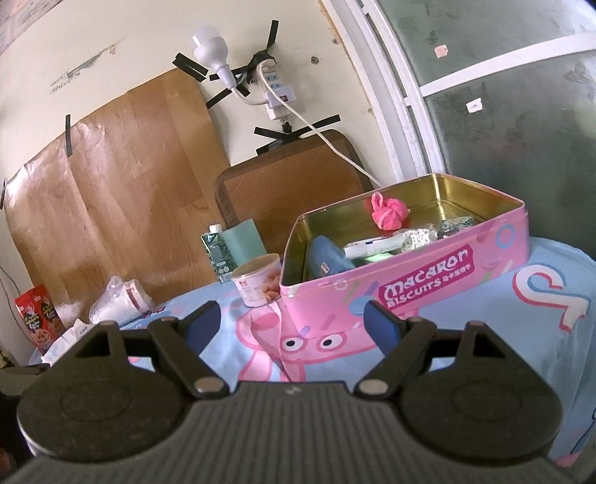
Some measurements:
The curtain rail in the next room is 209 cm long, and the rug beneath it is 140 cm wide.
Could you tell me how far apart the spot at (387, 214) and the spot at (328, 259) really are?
17.3 cm
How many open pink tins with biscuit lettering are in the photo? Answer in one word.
One
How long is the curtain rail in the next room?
209 cm
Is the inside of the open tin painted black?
No, the inside of the tin is gold.
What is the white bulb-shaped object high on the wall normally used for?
Giving light
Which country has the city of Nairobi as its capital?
Kenya
